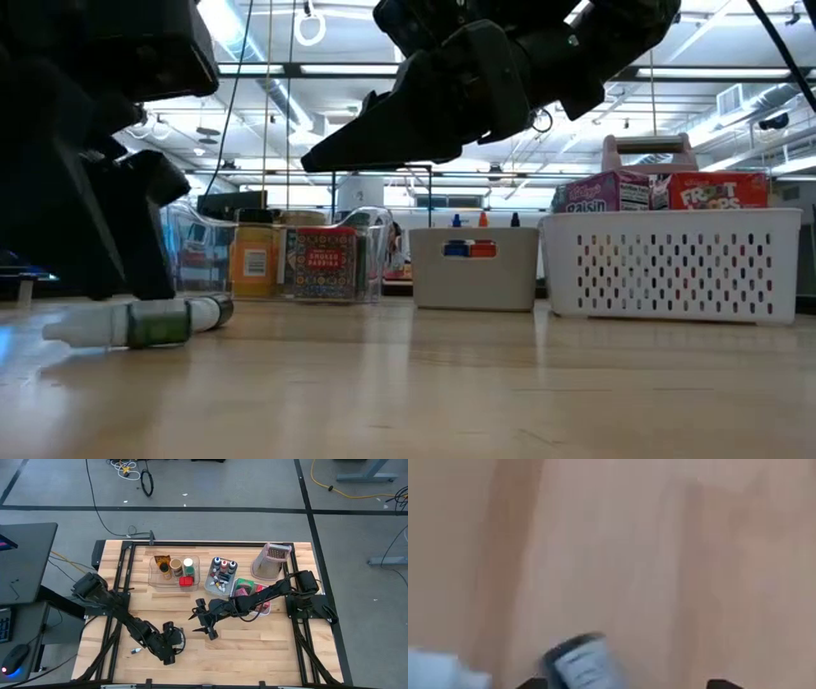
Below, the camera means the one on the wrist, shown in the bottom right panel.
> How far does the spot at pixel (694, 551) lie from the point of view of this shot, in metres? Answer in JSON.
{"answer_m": 0.154}
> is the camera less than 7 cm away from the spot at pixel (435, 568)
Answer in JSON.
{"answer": false}
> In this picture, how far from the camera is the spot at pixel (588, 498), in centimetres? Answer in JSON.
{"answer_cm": 15.3}
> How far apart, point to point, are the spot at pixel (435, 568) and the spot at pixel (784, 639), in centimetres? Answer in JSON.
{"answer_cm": 11.0}
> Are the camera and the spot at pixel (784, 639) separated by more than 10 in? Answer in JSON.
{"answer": false}
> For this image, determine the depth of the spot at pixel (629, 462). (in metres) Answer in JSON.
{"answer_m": 0.160}
